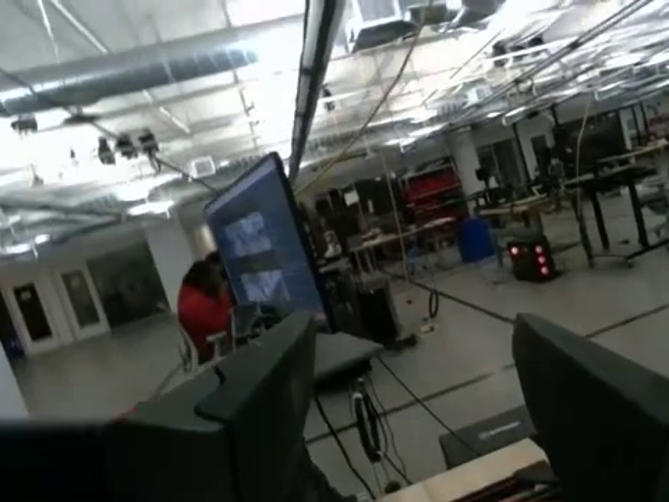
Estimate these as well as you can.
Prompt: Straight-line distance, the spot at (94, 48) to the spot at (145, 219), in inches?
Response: 79.5

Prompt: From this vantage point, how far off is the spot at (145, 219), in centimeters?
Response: 505.8

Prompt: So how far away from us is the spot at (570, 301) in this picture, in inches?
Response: 151.8

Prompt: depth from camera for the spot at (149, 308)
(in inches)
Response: 200.8

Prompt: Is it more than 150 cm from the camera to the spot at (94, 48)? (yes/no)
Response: yes

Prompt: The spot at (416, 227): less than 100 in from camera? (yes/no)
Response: no

